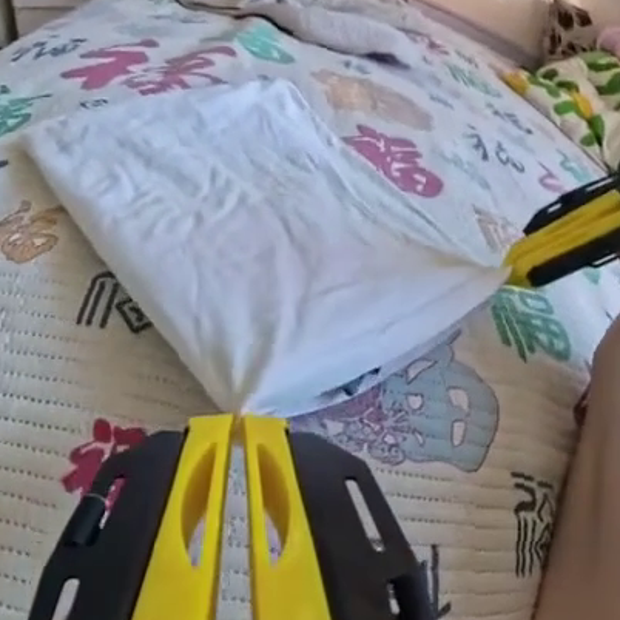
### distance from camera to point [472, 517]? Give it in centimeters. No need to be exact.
24cm

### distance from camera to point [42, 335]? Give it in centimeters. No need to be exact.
22cm

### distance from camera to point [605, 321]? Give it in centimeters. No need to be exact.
44cm

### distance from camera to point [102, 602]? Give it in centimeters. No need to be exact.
6cm

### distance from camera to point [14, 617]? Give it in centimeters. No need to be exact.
13cm

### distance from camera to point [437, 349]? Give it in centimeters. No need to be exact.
31cm

